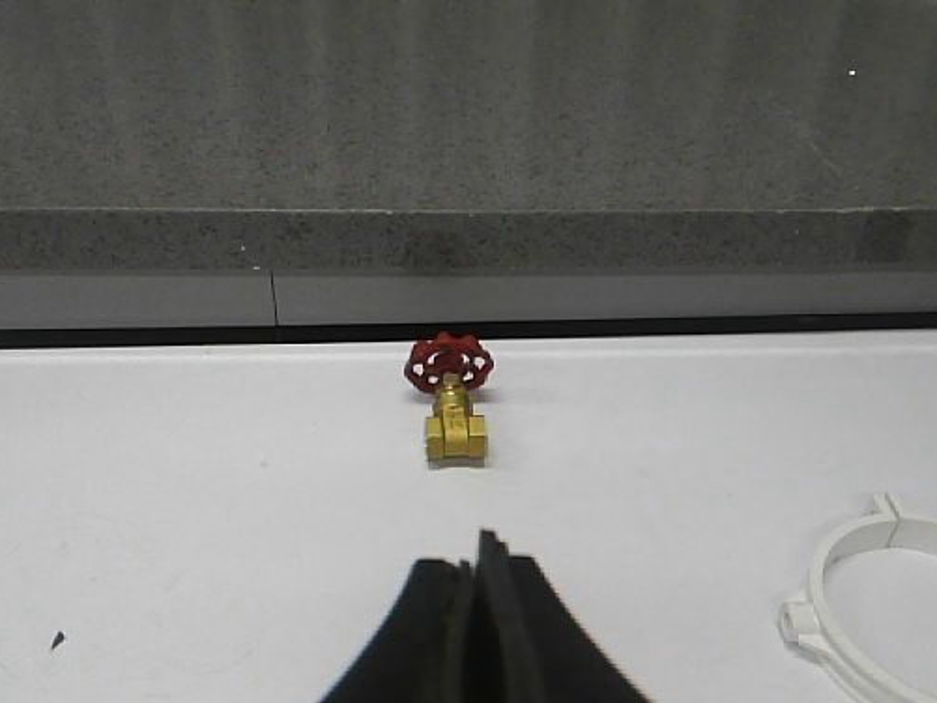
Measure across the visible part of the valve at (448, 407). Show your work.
Physical span: about 7.2 cm
Endpoints: (448, 333), (448, 457)
Span in the image = 457 - 333 = 124 px
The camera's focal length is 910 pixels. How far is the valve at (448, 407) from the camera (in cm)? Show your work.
Depth = focal length * physical span / span in the image = 910 * 7.2 / 124 = 52.8 cm
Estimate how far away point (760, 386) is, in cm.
57.8
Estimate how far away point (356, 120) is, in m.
0.638
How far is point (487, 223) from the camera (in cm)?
54.6
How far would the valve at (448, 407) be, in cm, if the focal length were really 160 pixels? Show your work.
Depth = focal length * physical span / span in the image = 160 * 7.2 / 124 = 9.3 cm
